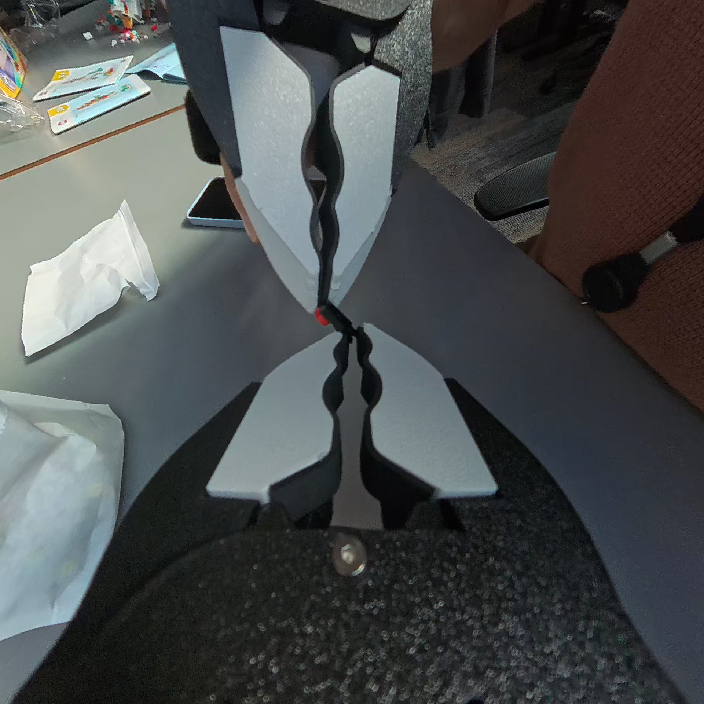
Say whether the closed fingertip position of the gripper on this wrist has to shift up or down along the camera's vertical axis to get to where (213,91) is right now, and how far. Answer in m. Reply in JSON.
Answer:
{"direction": "up", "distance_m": 0.072}

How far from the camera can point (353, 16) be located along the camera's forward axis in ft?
0.324

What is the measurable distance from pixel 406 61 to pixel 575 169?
0.521 ft

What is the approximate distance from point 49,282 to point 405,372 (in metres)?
0.405

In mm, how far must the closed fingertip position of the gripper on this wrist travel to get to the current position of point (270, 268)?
177

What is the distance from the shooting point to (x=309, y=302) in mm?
124

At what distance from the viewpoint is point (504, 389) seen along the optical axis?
7.93 inches

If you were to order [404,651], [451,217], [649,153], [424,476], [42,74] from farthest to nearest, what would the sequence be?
[42,74] → [451,217] → [649,153] → [424,476] → [404,651]

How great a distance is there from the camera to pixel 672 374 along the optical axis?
0.172 meters

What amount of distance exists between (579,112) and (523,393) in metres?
0.189

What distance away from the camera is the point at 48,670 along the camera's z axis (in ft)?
0.136

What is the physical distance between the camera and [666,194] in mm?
147

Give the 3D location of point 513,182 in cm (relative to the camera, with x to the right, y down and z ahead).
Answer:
(24.5, -25.7, 44.8)

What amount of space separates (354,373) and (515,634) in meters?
0.184

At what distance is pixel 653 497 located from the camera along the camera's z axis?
0.163 metres

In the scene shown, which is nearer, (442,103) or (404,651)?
(404,651)

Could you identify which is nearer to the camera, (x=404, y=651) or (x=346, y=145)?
(x=404, y=651)

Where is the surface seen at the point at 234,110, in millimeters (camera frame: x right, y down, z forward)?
(-38, -78, 95)

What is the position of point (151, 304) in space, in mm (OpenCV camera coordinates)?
(-192, -45, 284)

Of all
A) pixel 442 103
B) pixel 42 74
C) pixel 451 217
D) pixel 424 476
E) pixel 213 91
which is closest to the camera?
pixel 424 476

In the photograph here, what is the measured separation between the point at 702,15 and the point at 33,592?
412 millimetres

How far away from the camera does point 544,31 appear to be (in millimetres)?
1901

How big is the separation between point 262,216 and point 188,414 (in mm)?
179

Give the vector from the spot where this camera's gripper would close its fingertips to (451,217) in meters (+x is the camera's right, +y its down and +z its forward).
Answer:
(0.095, -0.119, 0.138)

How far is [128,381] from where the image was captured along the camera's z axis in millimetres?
247

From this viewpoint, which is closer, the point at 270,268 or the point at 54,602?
the point at 54,602

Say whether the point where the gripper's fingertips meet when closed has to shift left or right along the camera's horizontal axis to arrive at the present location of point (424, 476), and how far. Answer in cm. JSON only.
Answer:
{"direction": "right", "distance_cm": 1.7}
